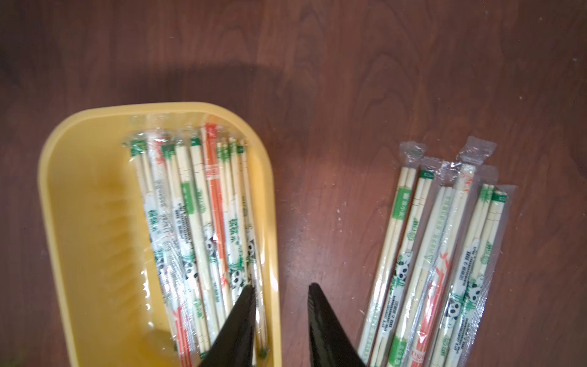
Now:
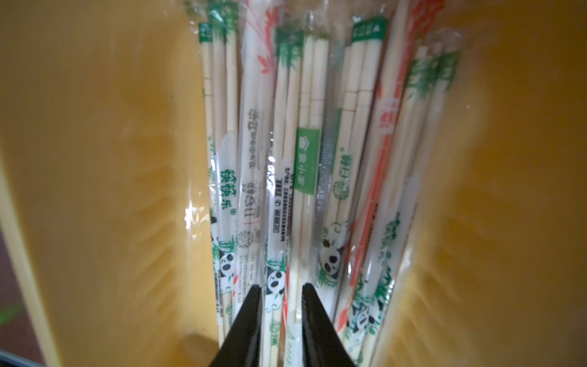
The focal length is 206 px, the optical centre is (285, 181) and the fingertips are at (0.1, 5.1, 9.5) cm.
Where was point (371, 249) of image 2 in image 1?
[226, 236]
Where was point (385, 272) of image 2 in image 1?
[240, 248]
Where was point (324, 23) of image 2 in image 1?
[183, 137]
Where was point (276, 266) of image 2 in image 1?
[187, 259]
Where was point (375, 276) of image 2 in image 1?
[233, 251]
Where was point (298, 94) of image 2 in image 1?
[177, 169]
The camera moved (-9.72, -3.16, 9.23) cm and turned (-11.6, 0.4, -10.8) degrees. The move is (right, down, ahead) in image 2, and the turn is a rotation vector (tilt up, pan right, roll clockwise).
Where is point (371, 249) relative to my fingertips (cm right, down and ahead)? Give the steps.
Match in image 1: (226, 236)
Lens distortion: small
Corrected for the turn = (226, 236) rotated by (11.6, -0.4, 10.8) degrees = (221, 182)
Shift in x = 221 - 371 = -150 px
Pixels from centre = 221 - 285 = -64 px
Depth = (focal length × move right - pixels from centre × move ahead) / shift = (206 × (-9.72) - (-64) × 9.23) / (-150) = (-2002.32 - (-590.72)) / (-150) = -1411.6 / (-150) = 9.4 cm
Right of the camera ≈ 3.9 cm
Down from the camera ≈ 2.9 cm
Offset = (right, down, depth) - fingertips = (3.9, 2.9, 9.4) - (0.1, 5.1, 9.5) = (3.8, -2.2, -0.1) cm
Between the fingers? no
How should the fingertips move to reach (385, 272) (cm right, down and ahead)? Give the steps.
Match in image 1: (240, 248)
Lens distortion: small
Corrected for the turn = (240, 248) rotated by (11.6, -0.4, 10.8) degrees = (233, 195)
Shift in x = 233 - 385 = -152 px
Pixels from centre = 233 - 285 = -52 px
Depth = (focal length × move right - pixels from centre × move ahead) / shift = (206 × (-9.72) - (-52) × 9.23) / (-152) = (-2002.32 - (-479.96)) / (-152) = -1522.36 / (-152) = 10.0 cm
Right of the camera ≈ 4.8 cm
Down from the camera ≈ 4.2 cm
Offset = (right, down, depth) - fingertips = (4.8, 4.2, 10.0) - (0.1, 5.1, 9.5) = (4.7, -0.9, 0.5) cm
Between the fingers? maybe
